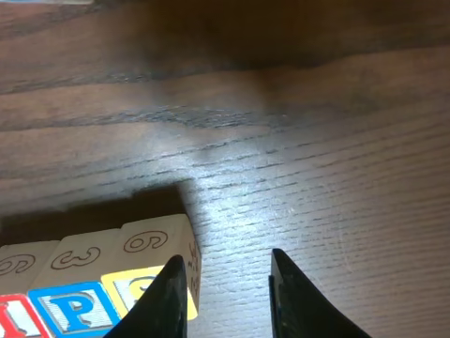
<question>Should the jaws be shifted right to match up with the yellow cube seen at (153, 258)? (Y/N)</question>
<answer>N.</answer>
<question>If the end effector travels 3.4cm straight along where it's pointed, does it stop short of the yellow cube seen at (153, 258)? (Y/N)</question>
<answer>N.</answer>
